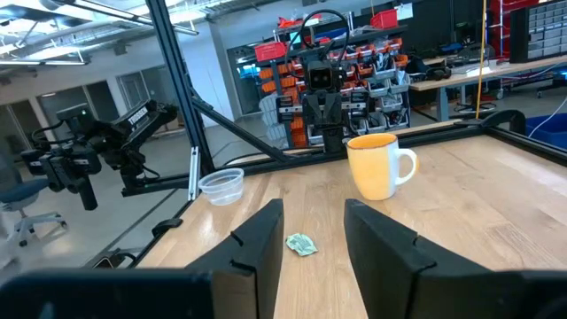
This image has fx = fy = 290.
**Forward gap along the gripper's pointing direction between gripper tips and the yellow cup in centimetres? Digits only.**
34

